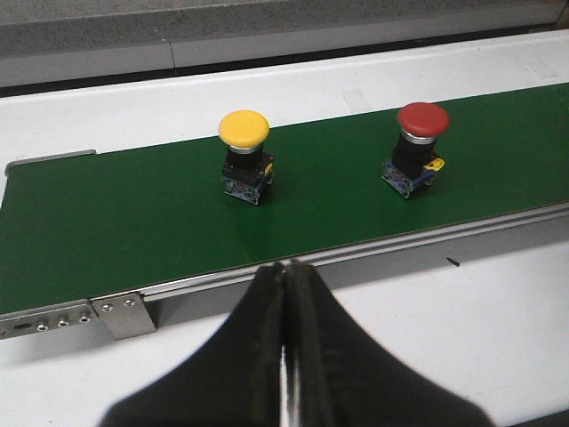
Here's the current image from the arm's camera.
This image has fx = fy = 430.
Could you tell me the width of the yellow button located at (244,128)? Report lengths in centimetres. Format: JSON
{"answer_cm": 3.7}
